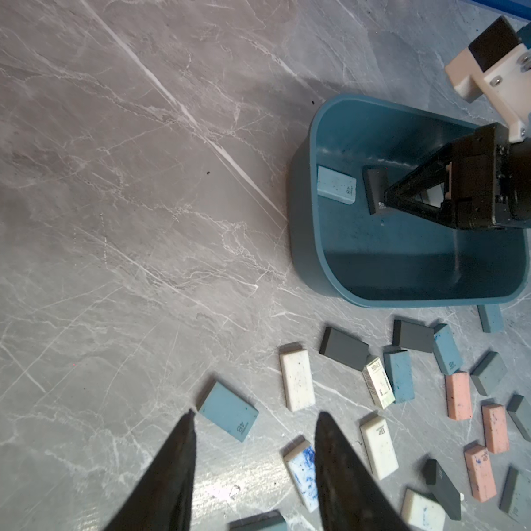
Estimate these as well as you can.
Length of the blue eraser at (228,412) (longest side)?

Measured end to end, the blue eraser at (228,412) is approximately 4.3 centimetres.

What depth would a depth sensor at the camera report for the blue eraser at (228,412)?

The distance between the lens and the blue eraser at (228,412) is 23.2 centimetres.

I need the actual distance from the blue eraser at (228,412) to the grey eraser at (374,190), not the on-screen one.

The direct distance between the blue eraser at (228,412) and the grey eraser at (374,190) works out to 24.2 centimetres.

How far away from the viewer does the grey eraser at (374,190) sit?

Along the camera's viewing axis, the grey eraser at (374,190) is 30.8 centimetres out.

